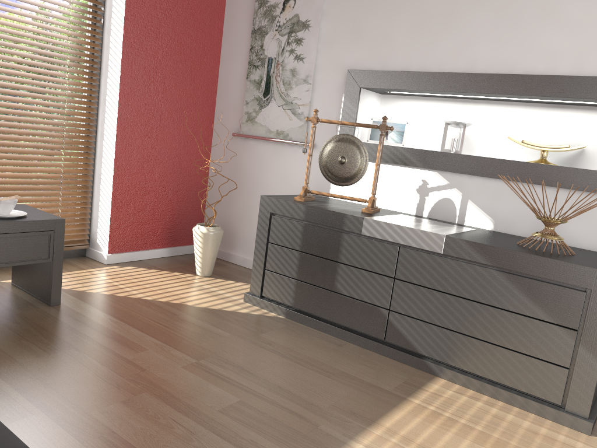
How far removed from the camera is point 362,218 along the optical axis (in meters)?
2.43

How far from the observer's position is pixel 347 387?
6.64 ft

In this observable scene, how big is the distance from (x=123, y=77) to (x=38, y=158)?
69 centimetres

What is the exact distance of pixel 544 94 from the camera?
2.43 meters

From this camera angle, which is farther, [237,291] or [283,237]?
[237,291]

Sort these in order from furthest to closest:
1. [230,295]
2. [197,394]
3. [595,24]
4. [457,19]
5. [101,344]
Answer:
[230,295]
[457,19]
[595,24]
[101,344]
[197,394]

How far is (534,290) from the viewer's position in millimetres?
1995

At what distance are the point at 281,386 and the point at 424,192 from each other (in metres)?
1.40

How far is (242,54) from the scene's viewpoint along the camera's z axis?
358 cm

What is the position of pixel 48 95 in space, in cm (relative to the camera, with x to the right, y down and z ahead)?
(-145, -74, 298)

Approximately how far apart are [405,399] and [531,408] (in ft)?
1.62

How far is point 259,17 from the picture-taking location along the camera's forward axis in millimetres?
3448

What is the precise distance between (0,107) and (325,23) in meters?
1.92

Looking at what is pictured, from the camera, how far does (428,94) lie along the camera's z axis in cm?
295

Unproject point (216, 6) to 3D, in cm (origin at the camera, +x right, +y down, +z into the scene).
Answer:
(-57, -151, 359)

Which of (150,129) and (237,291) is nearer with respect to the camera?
(237,291)

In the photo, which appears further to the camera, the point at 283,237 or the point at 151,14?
the point at 151,14

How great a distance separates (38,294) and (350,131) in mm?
1894

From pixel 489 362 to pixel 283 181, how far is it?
1.79m

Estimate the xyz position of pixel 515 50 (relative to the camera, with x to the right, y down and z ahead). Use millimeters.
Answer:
(1055, -845, 2517)

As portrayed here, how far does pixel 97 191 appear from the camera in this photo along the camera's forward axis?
10.9 feet

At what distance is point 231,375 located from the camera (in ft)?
6.57

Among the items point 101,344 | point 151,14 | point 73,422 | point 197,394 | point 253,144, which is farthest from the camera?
point 253,144
